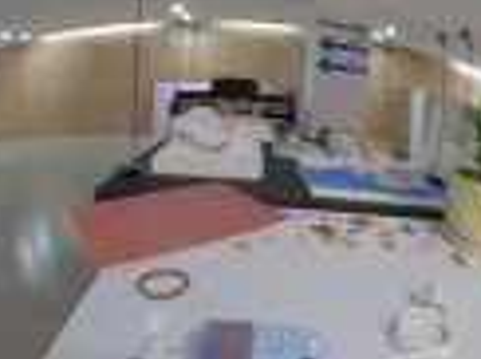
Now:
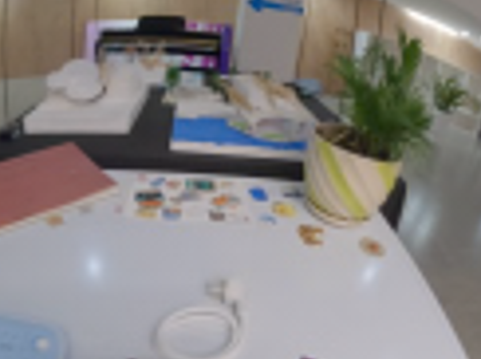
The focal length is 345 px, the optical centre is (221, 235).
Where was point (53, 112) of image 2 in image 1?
[180, 155]
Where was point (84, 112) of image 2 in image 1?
[212, 158]
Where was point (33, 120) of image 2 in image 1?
[160, 161]
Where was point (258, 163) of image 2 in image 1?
[393, 207]
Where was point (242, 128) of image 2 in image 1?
[368, 177]
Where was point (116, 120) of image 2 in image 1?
[248, 167]
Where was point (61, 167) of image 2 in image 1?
[222, 201]
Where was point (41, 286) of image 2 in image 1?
[262, 300]
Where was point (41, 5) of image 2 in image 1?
[107, 64]
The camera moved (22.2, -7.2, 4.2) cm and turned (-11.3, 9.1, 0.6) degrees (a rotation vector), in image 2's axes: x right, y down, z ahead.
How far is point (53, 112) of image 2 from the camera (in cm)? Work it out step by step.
Match in image 1: (180, 155)
Lens distortion: too large to triangulate
Depth ≈ 89.9 cm
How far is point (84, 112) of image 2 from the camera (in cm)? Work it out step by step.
Match in image 1: (212, 158)
Lens distortion: too large to triangulate
Depth ≈ 91.8 cm
